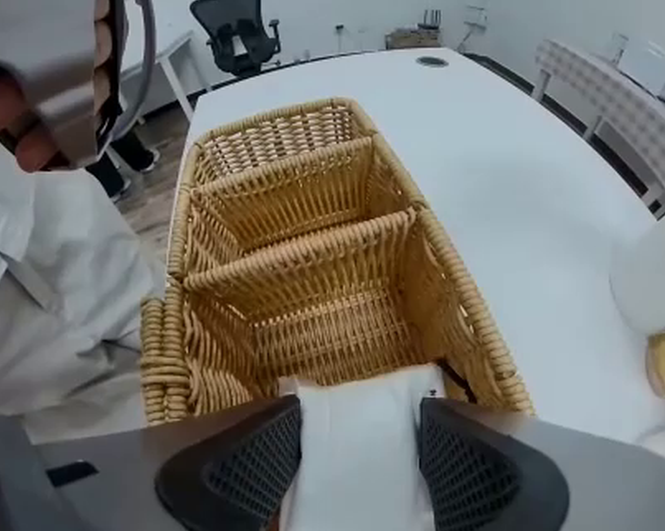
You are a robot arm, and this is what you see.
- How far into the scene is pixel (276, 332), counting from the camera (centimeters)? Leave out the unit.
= 17.6
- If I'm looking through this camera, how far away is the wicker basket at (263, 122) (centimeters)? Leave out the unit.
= 17.4
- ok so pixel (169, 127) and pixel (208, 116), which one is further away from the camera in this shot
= pixel (169, 127)
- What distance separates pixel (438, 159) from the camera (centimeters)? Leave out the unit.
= 25.6
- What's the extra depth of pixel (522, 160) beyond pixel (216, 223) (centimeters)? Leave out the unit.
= 7.4
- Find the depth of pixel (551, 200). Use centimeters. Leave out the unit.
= 20.9
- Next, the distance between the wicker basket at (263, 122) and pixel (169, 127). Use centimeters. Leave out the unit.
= 261.4
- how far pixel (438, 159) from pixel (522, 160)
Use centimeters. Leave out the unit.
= 11.2
